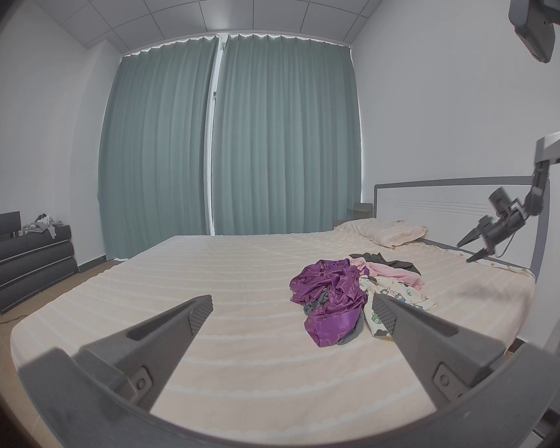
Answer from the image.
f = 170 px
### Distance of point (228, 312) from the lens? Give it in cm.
The depth is 47 cm.

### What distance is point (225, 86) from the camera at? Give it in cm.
Looks like 153 cm.

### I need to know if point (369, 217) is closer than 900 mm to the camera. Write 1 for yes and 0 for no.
0

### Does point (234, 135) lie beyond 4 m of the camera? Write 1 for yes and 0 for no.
0

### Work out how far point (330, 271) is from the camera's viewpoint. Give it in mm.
It's about 541 mm away.

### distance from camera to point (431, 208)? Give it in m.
The depth is 0.91 m.

